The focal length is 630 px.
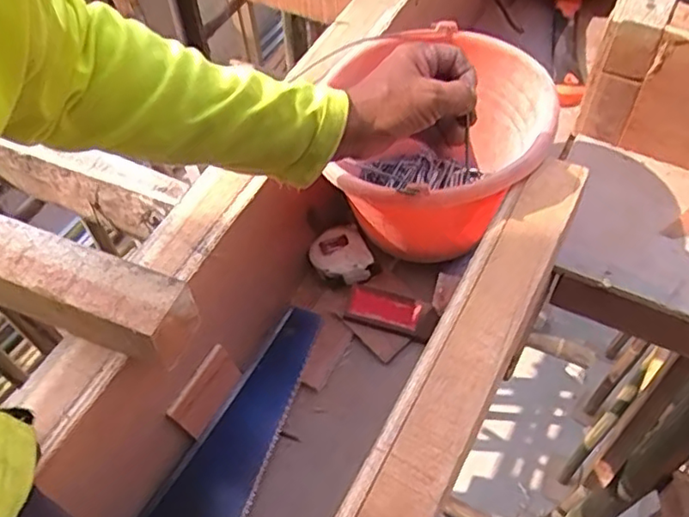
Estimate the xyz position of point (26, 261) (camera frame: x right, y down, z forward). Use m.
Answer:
(-0.238, 0.002, 0.472)

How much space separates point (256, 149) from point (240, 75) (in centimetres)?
5.4

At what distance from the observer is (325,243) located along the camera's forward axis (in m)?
0.72

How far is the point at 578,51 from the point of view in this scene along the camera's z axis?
0.96 meters

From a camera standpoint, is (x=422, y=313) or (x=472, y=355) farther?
(x=422, y=313)

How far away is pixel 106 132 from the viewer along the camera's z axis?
426 millimetres

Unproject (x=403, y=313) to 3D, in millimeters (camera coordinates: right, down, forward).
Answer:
(64, 60, 691)

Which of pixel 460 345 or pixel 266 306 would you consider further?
pixel 266 306

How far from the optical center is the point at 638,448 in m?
1.17

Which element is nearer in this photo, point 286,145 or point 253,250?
point 286,145

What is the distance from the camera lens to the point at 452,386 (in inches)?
18.45

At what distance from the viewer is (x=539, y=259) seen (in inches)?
20.98

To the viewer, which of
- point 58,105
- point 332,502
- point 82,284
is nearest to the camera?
point 58,105

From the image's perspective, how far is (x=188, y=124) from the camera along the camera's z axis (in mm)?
432

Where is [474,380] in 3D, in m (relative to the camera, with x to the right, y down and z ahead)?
(0.097, 0.090, 0.469)

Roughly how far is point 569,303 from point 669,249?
126 mm

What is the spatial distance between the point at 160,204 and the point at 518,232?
329mm

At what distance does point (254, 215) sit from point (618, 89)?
1.586ft

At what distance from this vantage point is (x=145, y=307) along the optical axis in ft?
1.47

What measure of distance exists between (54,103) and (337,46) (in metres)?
0.39

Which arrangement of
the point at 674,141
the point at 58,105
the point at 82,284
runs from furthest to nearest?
the point at 674,141 → the point at 82,284 → the point at 58,105

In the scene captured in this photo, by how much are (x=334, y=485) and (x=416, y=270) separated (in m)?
0.25

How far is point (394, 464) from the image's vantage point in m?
0.44
